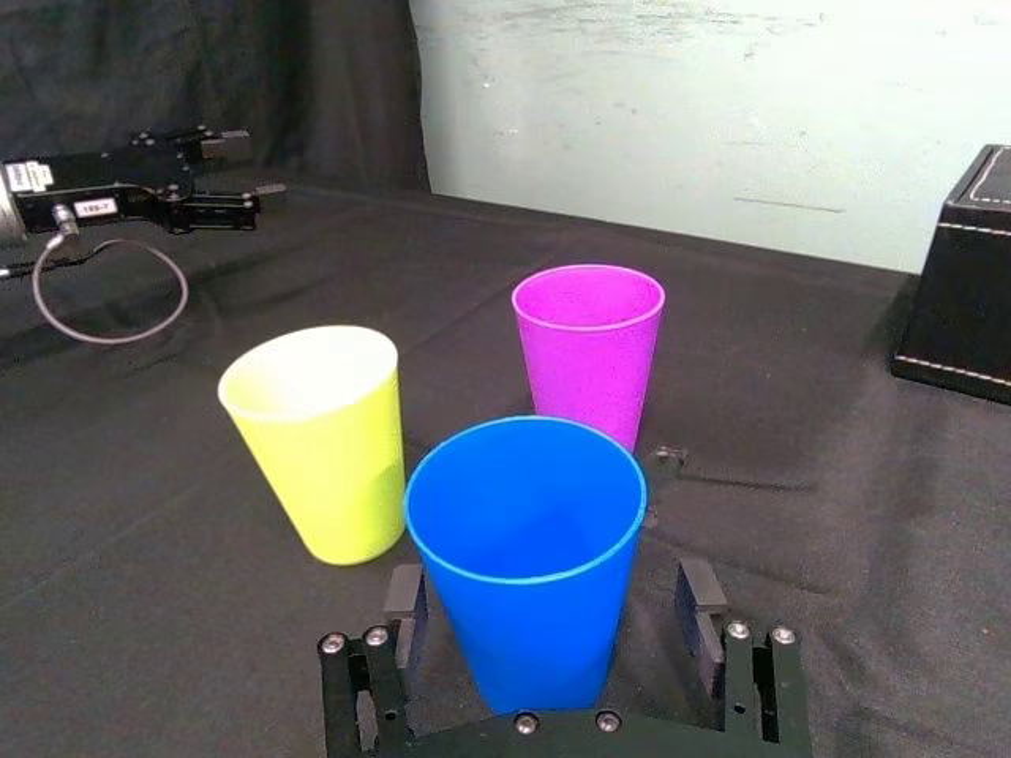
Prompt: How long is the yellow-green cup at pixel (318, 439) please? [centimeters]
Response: around 9.4 cm

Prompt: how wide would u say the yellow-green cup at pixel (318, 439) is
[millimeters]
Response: I'd estimate 54 mm.

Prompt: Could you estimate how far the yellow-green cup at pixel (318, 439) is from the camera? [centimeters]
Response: About 20.5 cm.

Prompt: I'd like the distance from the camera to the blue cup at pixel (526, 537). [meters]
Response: Somewhere near 0.215 m.

